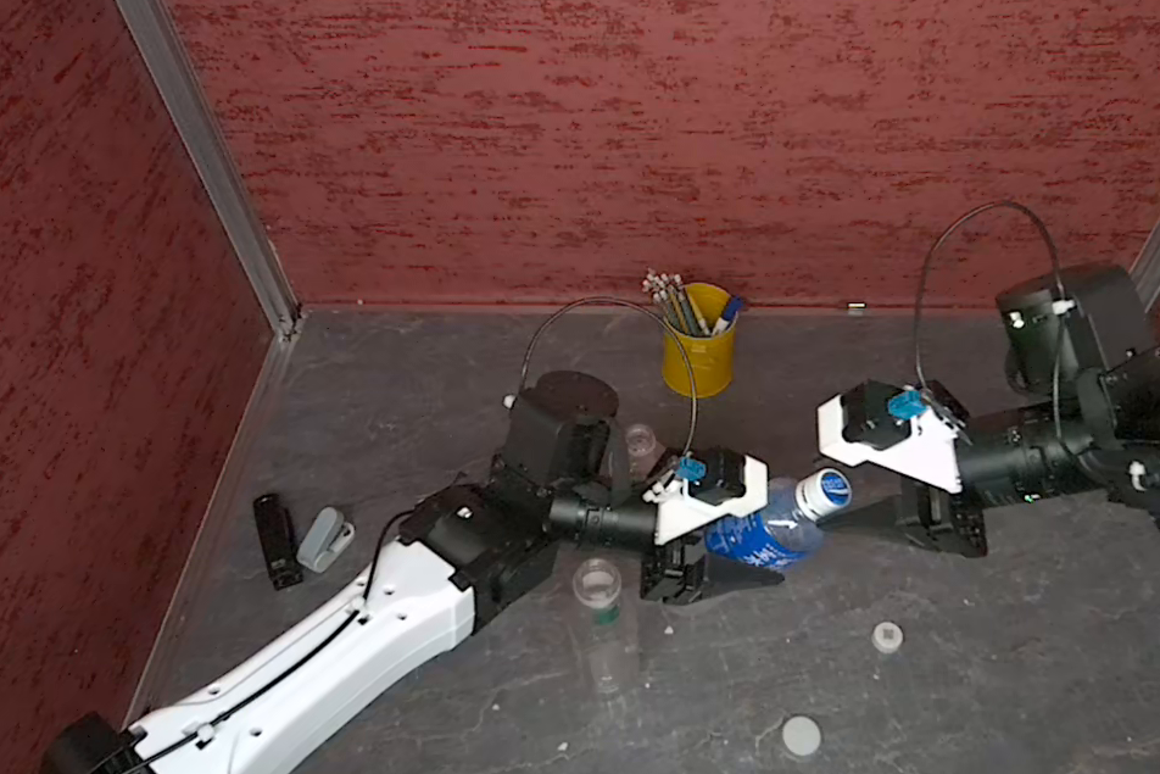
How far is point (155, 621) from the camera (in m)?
0.984
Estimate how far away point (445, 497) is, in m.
0.576
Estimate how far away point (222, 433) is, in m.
1.122
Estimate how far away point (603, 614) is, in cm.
76.2
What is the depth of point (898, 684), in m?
0.900
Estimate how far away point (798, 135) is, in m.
1.051
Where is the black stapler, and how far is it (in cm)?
(277, 533), 97.1 cm
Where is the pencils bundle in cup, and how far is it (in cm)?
(673, 296), 101.6 cm
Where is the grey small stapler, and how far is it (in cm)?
(330, 536), 97.1 cm
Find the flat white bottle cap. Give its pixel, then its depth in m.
(802, 735), 0.868 m
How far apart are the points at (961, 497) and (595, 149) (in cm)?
69.3
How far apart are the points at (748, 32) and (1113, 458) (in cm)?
66.9
